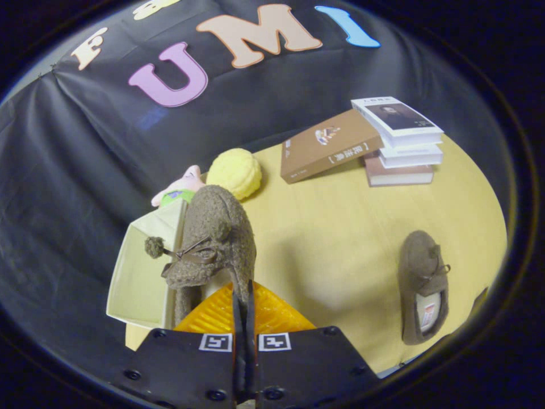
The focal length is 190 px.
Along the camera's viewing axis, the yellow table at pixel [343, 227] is 359 mm out.
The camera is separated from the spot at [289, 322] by 84 mm.
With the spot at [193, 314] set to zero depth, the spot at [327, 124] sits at 389 mm.
